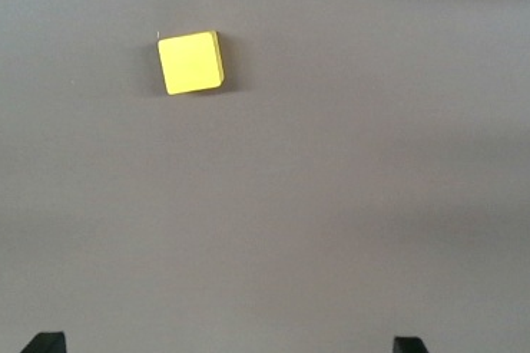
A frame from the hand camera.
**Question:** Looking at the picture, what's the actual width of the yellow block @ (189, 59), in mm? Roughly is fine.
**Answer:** 50 mm.

